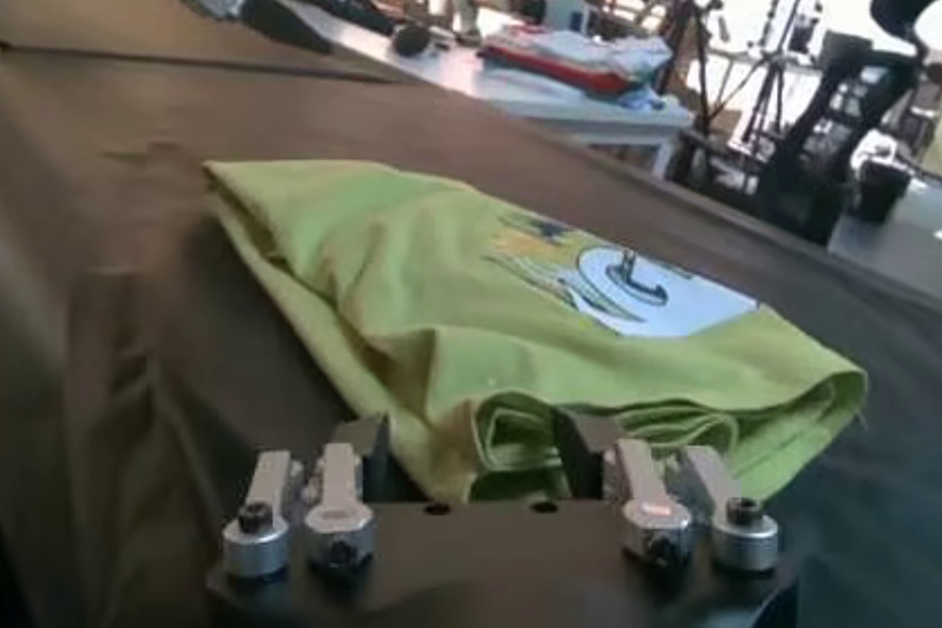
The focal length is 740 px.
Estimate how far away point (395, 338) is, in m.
0.280
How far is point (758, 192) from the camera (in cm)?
192.2
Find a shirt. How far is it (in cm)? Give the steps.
Location: (503, 318)
Endpoints: (243, 261), (793, 475)
Apparent size = √((793 − 243)² + (475 − 261)²) = 590 px
Real size ≈ 24.6 cm
Distance from the camera = focal length × real size ÷ apparent size = 740 × 24.6 ÷ 590 = 30.9 cm
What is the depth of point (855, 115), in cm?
190.0
